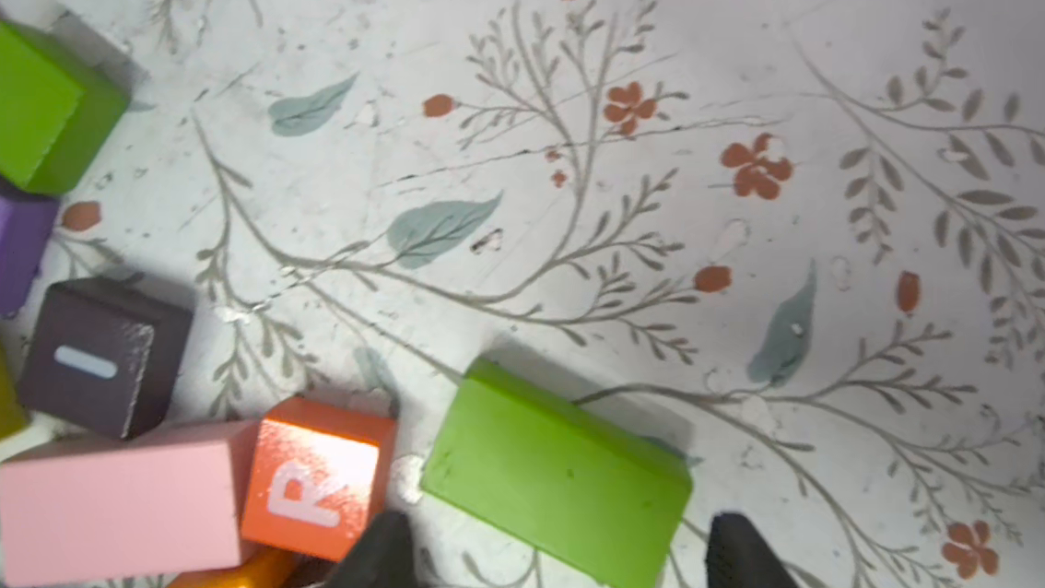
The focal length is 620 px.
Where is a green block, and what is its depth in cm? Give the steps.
Pixel: (576, 485)
Endpoints: (444, 422), (672, 534)
Apparent size = sqrt((672 - 444)^2 + (534 - 422)^2) = 254 px
Actual size ≈ 5.9 cm
Distance from the camera = focal length * actual size / apparent size = 620 * 5.9 / 254 = 14.4 cm
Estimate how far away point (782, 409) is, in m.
0.16
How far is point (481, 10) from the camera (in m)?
0.16
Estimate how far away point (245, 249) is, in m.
0.17
